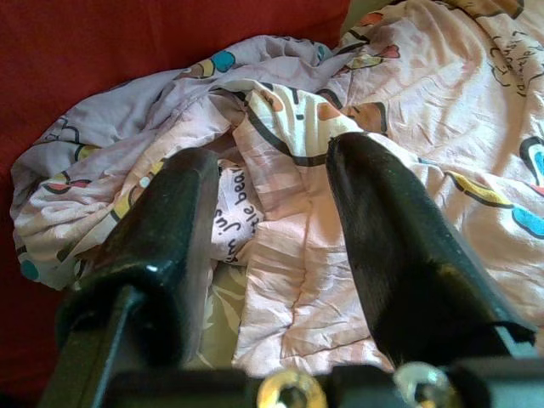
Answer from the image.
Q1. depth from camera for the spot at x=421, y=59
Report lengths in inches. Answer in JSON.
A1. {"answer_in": 21.1}

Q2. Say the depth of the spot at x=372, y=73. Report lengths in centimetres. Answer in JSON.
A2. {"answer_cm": 52.1}

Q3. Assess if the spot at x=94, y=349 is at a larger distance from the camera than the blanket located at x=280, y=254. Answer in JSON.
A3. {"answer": false}

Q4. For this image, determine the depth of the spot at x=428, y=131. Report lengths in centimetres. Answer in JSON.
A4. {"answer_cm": 44.3}

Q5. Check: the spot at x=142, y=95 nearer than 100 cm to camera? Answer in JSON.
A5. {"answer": true}

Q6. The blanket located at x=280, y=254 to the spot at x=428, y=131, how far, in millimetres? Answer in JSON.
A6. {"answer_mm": 267}

